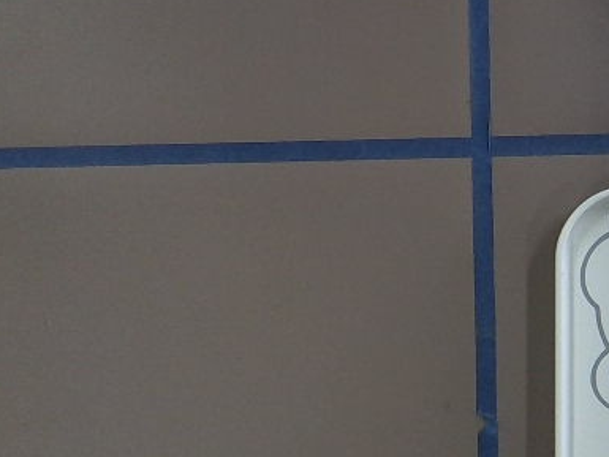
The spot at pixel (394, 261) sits 36 cm from the camera.
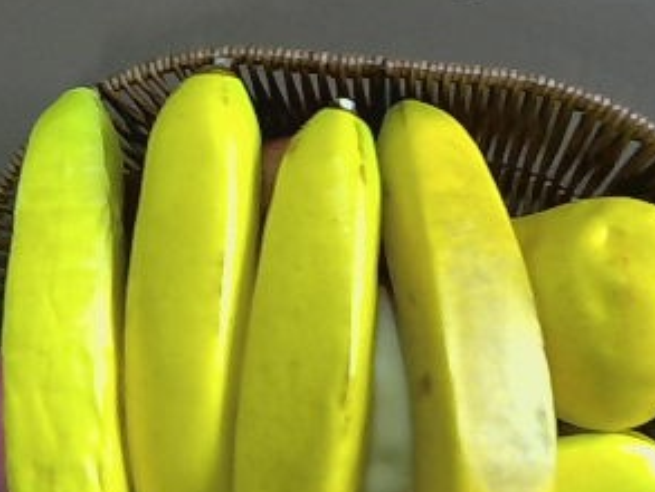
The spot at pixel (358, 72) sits 37 cm from the camera.
